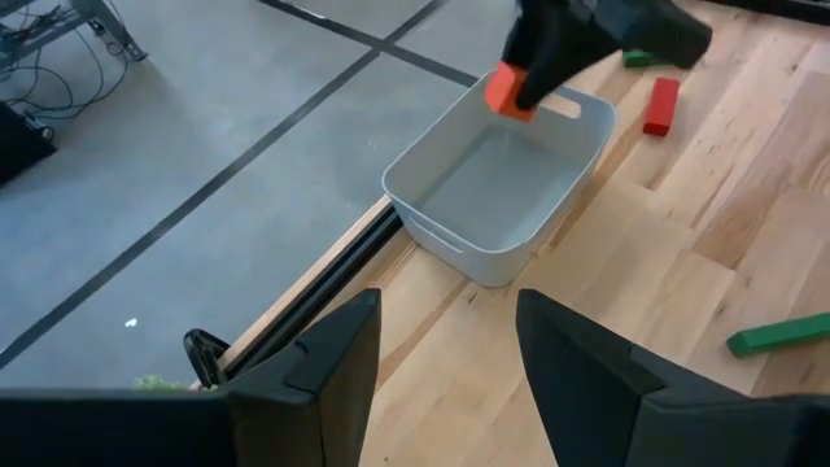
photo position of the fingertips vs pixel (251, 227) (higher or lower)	lower
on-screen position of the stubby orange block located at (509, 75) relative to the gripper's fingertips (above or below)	above
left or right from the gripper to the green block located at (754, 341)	right
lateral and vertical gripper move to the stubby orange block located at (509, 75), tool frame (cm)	right 5.7, up 6.2
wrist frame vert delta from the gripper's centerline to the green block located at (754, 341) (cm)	down 12.0
